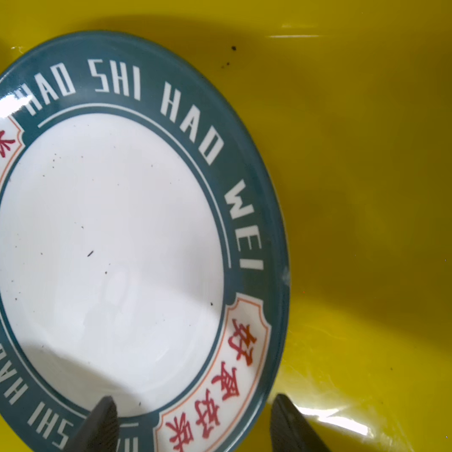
Input: Would it be wrong to say the part of the lettered plate @ column 117, row 261 is in the right half of the picture?
Output: Yes
Input: Which side of the photo is the yellow plastic bin @ column 429, row 117 on, left or right?
Output: Right
